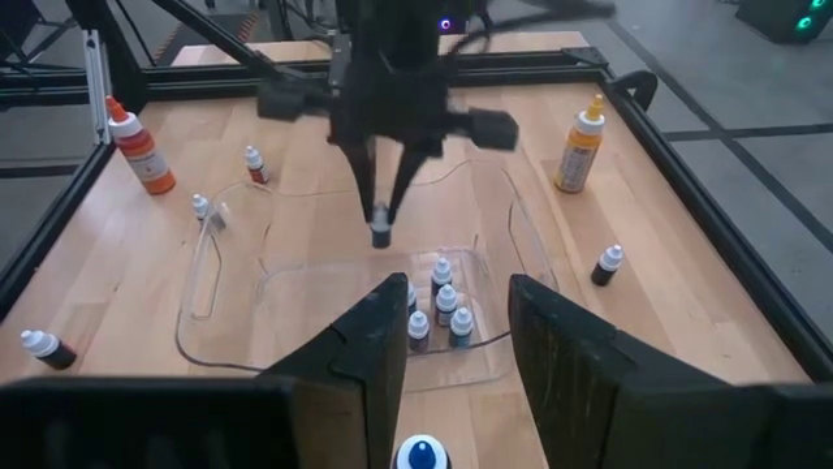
Question: Please report the distance between the fingertips and the small bottle @ [586, 134].
Answer: About 16 inches straight-line.

